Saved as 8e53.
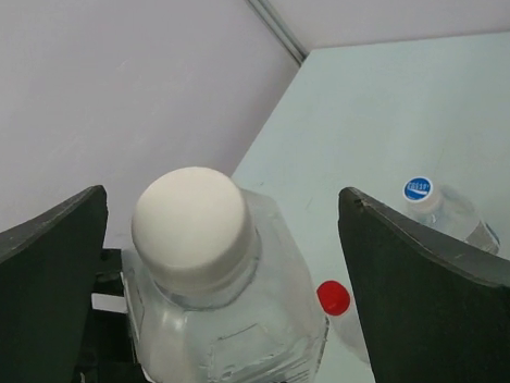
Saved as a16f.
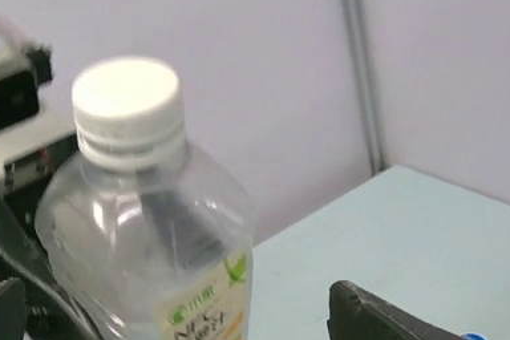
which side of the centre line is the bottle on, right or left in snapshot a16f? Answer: Left
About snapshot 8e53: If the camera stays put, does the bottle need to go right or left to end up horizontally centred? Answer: Left
